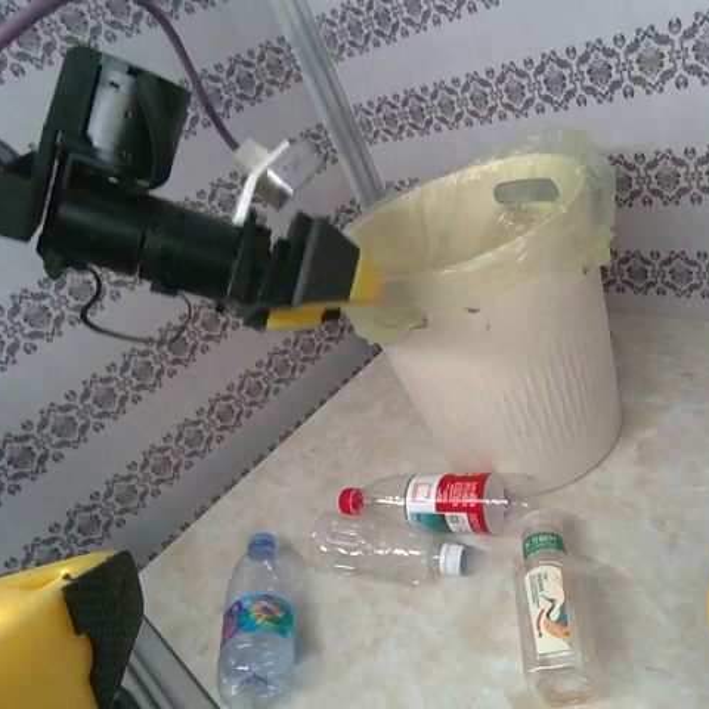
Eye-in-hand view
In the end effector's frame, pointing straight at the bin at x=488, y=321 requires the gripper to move down.
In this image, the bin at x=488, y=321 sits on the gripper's right.
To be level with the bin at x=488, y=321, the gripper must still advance 39.6 centimeters.
